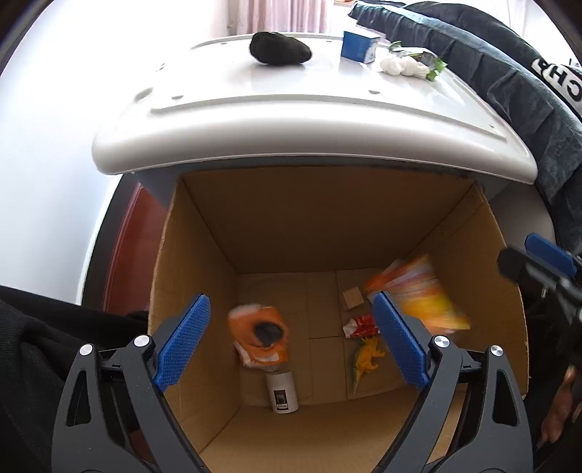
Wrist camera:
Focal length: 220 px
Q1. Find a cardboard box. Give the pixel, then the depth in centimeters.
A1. (364, 222), 29.2 centimeters

